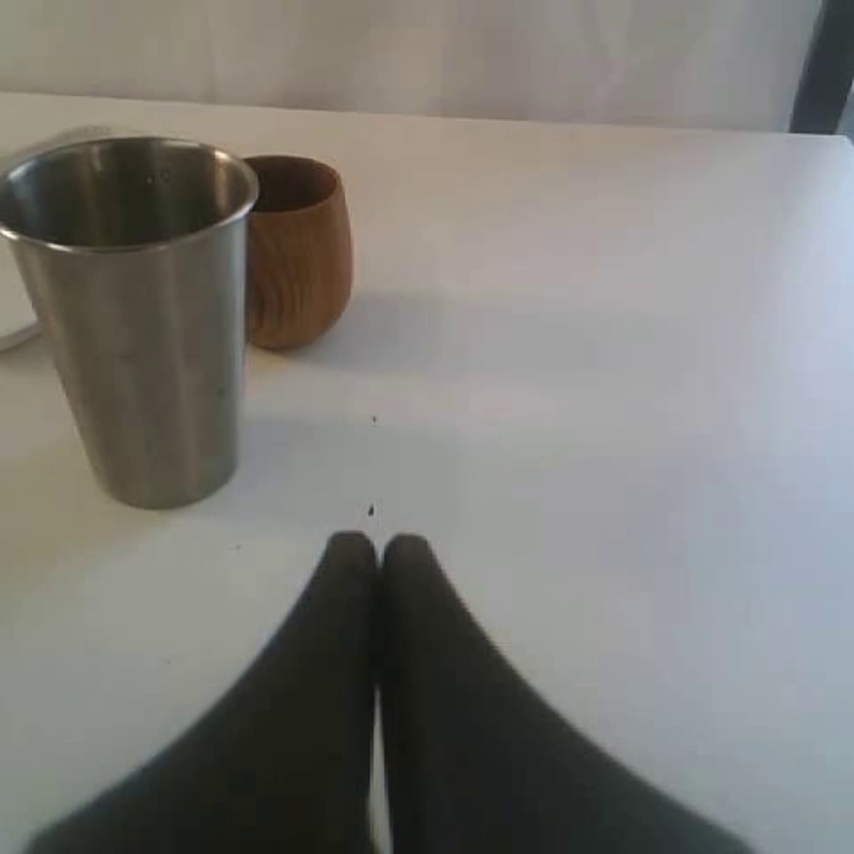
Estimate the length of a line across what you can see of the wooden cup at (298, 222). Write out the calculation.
True size ~ 8.9 cm
Endpoints: (297, 156), (301, 345)
Size in pixels = sqrt((301 - 297)**2 + (345 - 156)**2) = 189 px
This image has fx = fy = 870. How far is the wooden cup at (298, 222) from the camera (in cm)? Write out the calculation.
Distance = focal length * true size / size in pixels = 870 * 8.9 / 189 = 41.0 cm
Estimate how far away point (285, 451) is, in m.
0.375
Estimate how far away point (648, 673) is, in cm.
28.5
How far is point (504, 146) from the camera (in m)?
0.671
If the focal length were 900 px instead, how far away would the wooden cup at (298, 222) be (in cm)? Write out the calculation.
Distance = focal length * true size / size in pixels = 900 * 8.9 / 189 = 42.4 cm
